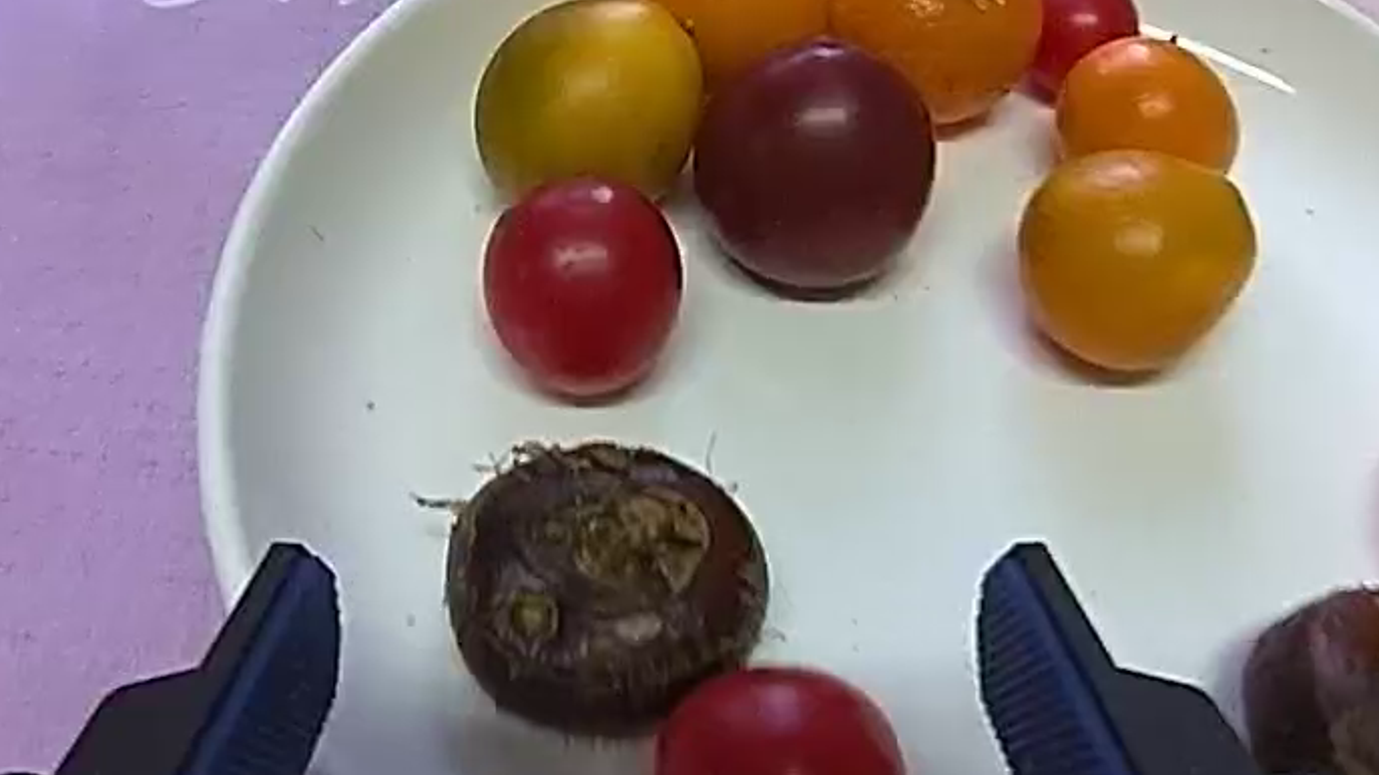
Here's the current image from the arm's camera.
### Does the white plate at (1377, 308) come before or after the image centre in a left-to-right scan?
after

### Laying a cloth over one half of the frame, right or left, which half leaves the part of the white plate at (1377, 308) covered?
right

